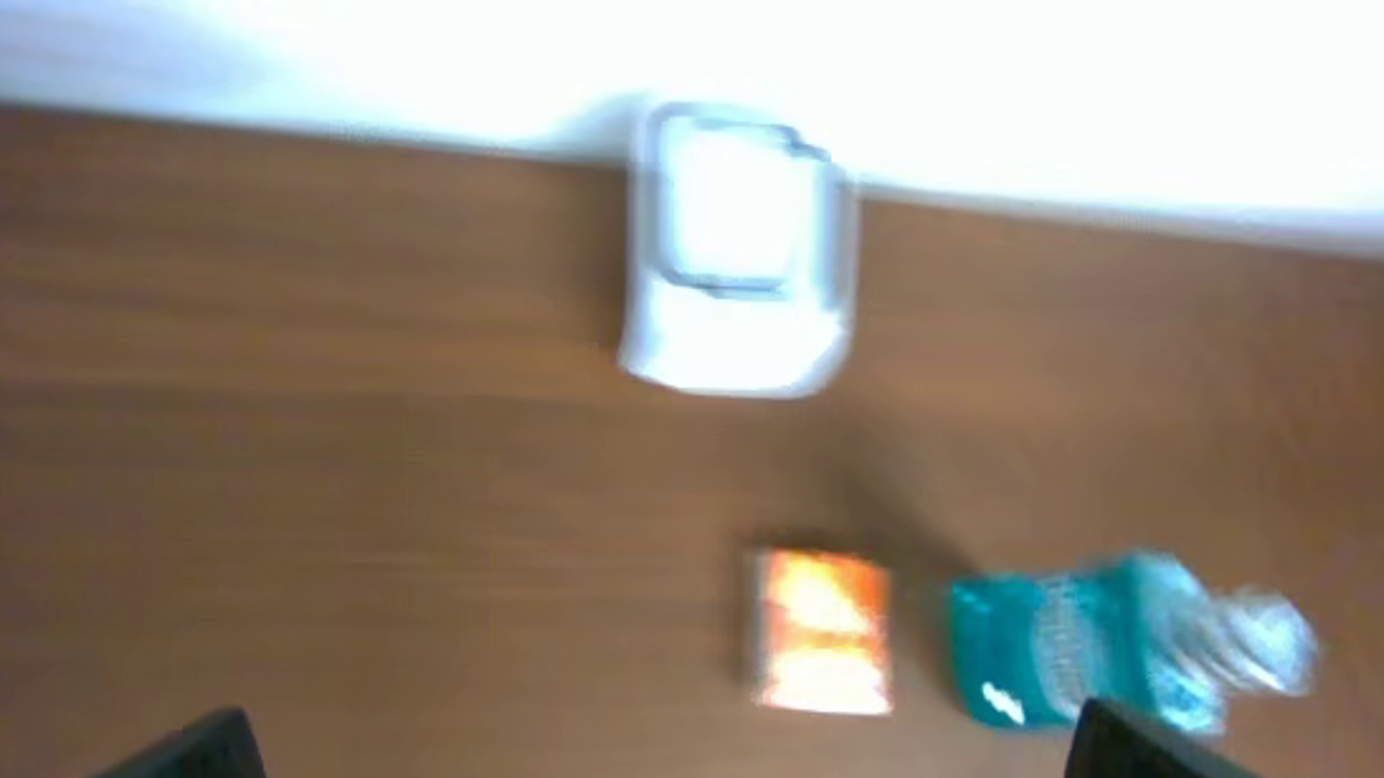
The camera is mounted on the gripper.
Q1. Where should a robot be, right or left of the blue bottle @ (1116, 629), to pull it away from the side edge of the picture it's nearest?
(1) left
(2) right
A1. (1)

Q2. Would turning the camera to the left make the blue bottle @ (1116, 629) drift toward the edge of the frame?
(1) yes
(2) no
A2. (1)

